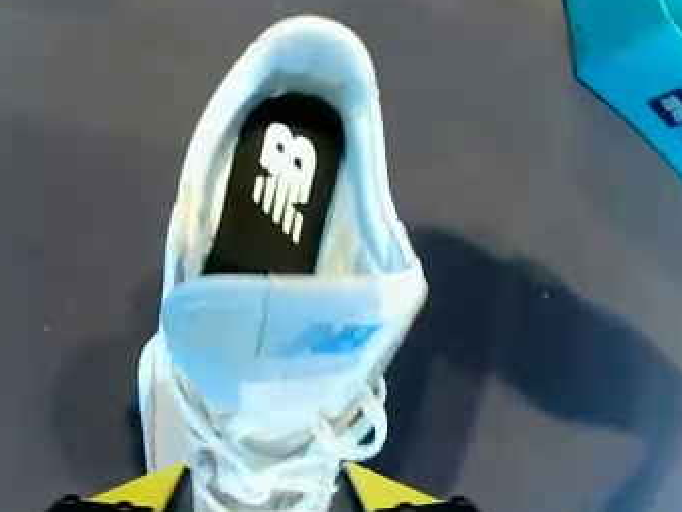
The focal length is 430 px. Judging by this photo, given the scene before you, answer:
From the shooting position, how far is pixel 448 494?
0.27m

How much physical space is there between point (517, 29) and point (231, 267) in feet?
1.20

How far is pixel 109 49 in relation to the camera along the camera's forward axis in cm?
23.6

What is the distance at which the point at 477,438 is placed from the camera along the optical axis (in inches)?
11.08

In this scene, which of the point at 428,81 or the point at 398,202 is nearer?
the point at 398,202

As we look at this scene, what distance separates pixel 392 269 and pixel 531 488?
0.27 metres

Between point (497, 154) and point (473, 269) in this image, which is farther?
point (497, 154)

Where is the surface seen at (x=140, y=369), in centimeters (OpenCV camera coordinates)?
(-11.0, 6.2, 20.9)

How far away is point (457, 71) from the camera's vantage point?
12.53 inches

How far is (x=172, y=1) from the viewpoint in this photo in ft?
0.83

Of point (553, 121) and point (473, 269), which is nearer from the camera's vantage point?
point (473, 269)

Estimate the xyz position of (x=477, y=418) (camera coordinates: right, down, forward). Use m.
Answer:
(0.103, 0.114, 0.283)

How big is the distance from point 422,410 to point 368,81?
207mm

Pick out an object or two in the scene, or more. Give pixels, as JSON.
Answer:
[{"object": "pale blue tongue", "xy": [289, 321]}]

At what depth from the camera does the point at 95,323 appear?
0.701 feet

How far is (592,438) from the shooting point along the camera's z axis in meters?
0.32

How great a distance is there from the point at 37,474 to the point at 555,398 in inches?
15.34

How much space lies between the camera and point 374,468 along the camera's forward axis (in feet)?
0.84
